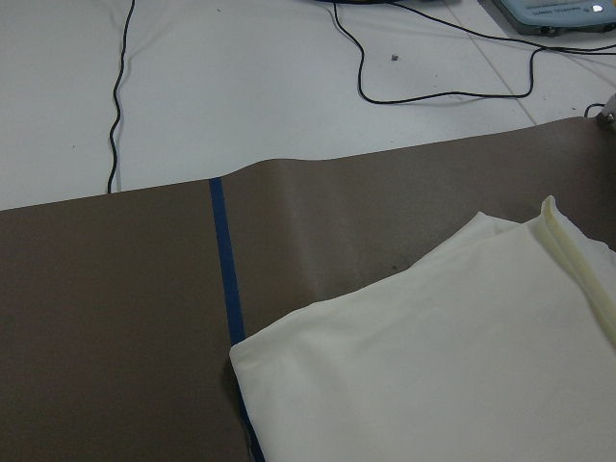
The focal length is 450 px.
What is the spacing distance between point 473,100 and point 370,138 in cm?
16.4

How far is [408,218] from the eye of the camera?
14.23 inches

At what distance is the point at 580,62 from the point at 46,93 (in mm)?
757

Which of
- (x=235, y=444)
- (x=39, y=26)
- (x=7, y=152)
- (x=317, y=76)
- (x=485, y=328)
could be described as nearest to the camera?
(x=235, y=444)

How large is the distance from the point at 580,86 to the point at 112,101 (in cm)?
64.3

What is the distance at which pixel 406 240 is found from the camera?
1.146 ft

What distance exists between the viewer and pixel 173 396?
28.0 cm

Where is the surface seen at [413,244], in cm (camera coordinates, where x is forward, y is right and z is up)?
(34.7, 8.1, -0.9)

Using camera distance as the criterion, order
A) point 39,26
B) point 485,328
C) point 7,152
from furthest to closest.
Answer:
point 39,26, point 7,152, point 485,328

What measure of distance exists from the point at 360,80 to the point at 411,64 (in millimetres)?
86

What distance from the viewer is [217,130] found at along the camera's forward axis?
563mm

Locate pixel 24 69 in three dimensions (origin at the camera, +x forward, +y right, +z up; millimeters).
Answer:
(623, -397, 229)

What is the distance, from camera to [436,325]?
0.309 meters

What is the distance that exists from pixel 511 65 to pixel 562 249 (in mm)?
417

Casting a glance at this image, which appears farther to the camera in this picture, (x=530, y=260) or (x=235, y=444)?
(x=530, y=260)

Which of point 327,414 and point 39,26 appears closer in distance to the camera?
point 327,414

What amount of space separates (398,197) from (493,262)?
3.52 inches

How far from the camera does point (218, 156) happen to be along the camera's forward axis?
53.7cm

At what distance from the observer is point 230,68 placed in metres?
0.635

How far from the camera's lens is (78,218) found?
1.165ft

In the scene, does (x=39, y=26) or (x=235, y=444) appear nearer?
(x=235, y=444)

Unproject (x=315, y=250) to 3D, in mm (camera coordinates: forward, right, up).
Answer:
(342, 5, -13)

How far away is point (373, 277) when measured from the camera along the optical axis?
0.330 m
